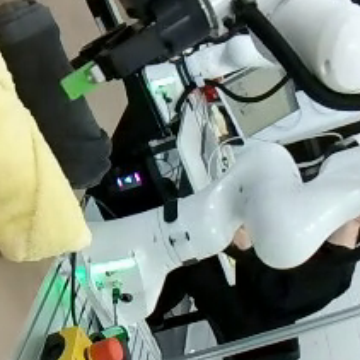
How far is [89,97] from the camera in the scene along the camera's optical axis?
890 millimetres

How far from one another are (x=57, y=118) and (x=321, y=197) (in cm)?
46.0

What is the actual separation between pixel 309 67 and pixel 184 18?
0.441 ft

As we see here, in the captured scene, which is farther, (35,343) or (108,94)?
(108,94)

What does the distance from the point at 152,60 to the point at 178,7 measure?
0.060m

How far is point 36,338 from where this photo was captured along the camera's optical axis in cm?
79.6

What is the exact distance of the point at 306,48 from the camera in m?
0.611

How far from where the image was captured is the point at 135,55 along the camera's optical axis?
58.6 cm

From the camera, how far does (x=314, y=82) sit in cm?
61.6

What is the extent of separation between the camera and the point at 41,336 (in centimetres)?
81.3

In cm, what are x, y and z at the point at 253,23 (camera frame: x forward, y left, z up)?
(63.2, -7.9, 16.3)

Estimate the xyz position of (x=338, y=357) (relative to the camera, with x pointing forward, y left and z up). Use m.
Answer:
(3.168, -0.872, -0.929)

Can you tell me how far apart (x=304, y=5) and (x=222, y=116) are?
8.811 feet

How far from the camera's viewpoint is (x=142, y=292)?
3.457 ft

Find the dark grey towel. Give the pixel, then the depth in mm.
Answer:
(43, 69), 594 mm

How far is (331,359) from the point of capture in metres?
3.169
